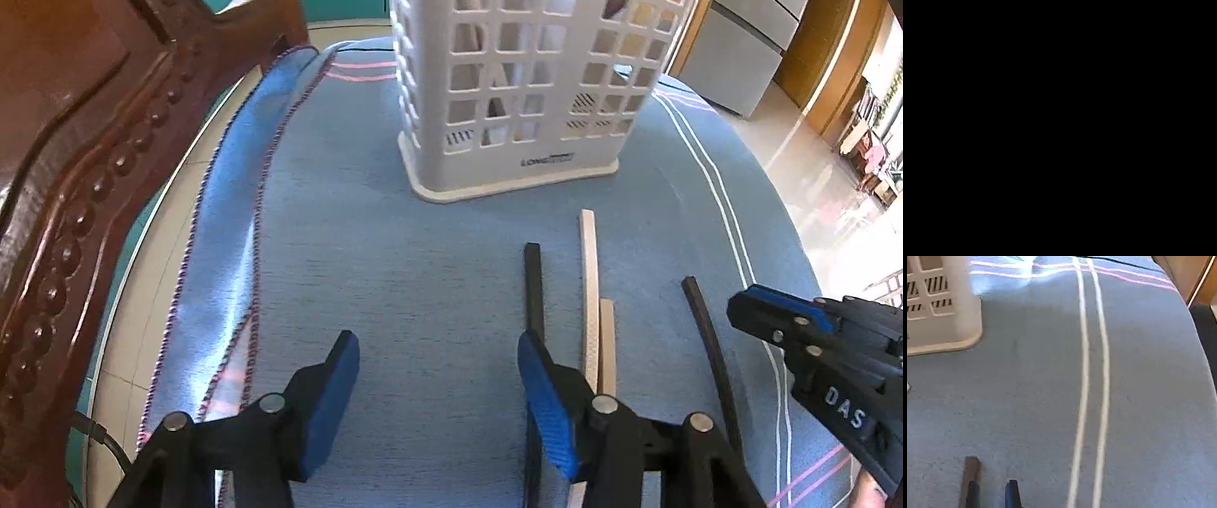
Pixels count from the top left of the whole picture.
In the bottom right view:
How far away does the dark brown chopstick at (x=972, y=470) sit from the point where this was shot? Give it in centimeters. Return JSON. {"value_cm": 14.0}
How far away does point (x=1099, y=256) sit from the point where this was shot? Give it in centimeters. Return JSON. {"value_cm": 26.9}
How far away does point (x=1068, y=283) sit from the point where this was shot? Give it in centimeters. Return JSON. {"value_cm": 23.1}
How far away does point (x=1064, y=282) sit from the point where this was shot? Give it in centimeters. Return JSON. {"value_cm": 23.2}
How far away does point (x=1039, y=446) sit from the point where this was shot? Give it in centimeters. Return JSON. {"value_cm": 15.5}
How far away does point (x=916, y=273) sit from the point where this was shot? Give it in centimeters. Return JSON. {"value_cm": 13.5}
